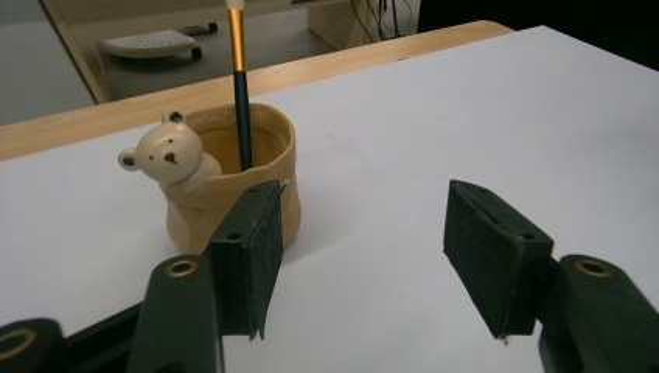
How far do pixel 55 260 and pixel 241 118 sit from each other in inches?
6.03

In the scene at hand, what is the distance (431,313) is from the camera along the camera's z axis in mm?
198

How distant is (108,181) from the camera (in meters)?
0.264

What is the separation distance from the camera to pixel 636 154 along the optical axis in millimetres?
308

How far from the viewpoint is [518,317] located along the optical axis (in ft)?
0.245

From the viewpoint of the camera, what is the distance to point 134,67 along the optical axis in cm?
163.7

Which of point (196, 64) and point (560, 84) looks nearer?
point (560, 84)

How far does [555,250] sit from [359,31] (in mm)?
1623

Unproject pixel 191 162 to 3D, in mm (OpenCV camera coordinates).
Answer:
(-61, -10, 148)

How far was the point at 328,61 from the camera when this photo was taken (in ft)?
1.526

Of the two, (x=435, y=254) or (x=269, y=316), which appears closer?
(x=269, y=316)

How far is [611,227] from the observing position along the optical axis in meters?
0.247

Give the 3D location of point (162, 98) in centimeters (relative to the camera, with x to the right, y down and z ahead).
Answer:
(-19.3, -10.0, 38.5)

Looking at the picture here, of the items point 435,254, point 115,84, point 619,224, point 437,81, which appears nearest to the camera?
point 435,254

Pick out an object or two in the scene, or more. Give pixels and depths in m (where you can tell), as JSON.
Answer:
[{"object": "gold ferrule", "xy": [238, 44], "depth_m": 0.191}, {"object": "cup", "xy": [235, 193]}]

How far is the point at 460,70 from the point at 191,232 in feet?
1.226

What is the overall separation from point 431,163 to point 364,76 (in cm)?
15.9

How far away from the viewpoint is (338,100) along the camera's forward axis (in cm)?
35.8
